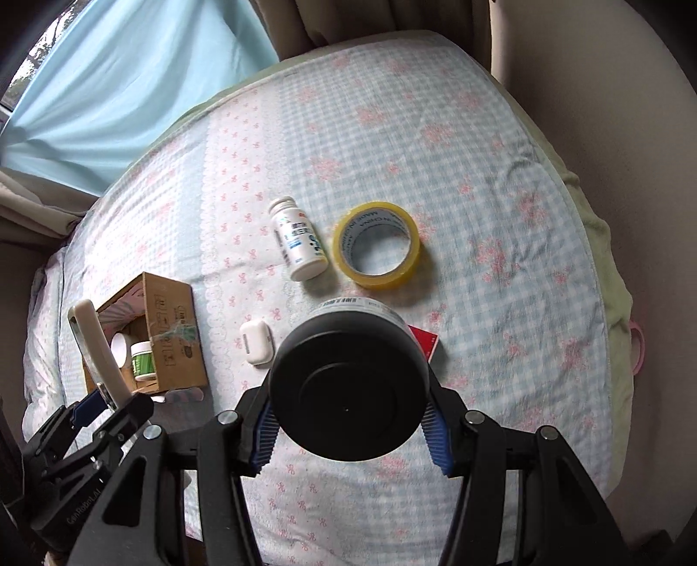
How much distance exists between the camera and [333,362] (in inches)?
3.21

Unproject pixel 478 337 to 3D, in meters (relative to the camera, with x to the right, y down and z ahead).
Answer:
(0.152, 0.054, 0.281)

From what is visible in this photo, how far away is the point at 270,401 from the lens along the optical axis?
87 mm

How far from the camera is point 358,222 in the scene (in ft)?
1.012

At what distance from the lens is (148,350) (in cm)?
30.5

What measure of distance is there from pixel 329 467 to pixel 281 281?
266 mm

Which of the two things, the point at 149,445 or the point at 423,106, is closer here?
the point at 149,445

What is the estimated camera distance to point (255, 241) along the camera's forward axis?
1.207 feet

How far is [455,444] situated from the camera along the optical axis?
0.218ft

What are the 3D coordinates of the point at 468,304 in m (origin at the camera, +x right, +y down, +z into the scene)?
(0.141, 0.017, 0.291)

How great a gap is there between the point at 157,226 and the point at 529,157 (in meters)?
0.650

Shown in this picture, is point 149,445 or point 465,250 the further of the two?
point 465,250

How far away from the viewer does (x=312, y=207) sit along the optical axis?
36.4 centimetres

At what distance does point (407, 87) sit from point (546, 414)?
566 millimetres

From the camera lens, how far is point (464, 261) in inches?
11.90

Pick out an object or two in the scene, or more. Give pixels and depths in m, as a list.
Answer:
- black-lidded jar [349,388]: 0.082 m
- cardboard box [174,331]: 0.304 m

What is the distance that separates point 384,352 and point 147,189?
1.952ft

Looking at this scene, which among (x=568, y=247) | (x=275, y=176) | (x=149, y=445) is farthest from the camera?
(x=275, y=176)
